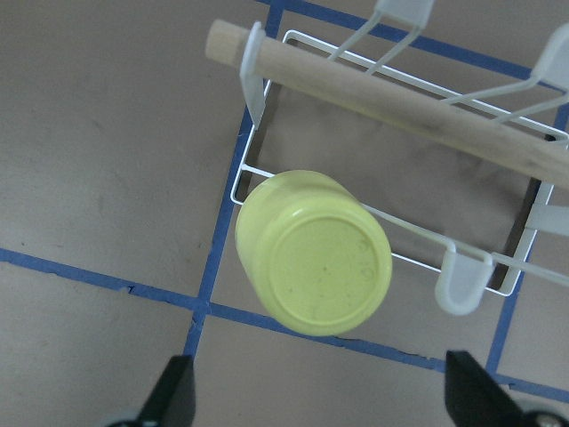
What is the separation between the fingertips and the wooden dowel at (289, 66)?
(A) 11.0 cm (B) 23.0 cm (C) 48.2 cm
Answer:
(A)
